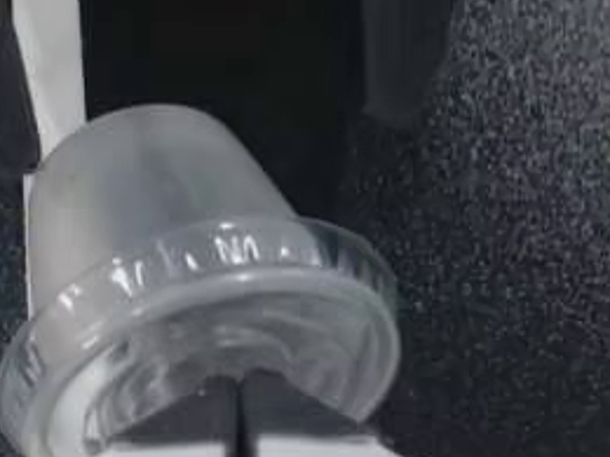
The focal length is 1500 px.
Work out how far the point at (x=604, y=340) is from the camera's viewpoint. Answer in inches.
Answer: 7.5 in from the camera.
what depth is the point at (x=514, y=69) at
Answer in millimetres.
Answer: Roughly 203 mm.
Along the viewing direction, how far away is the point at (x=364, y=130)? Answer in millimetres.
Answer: Roughly 200 mm from the viewpoint.
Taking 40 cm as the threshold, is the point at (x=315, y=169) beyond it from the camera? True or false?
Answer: false
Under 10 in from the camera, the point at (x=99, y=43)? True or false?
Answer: true
